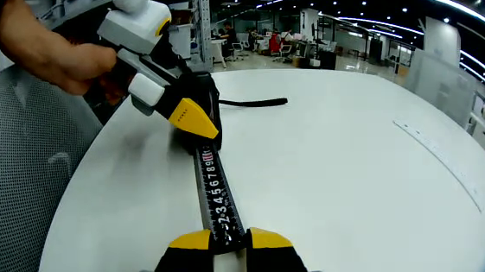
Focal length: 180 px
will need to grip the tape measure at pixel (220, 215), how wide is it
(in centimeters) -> 3
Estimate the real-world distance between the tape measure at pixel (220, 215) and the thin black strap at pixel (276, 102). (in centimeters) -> 25
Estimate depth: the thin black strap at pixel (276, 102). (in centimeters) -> 32
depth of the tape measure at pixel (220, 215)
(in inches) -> 5
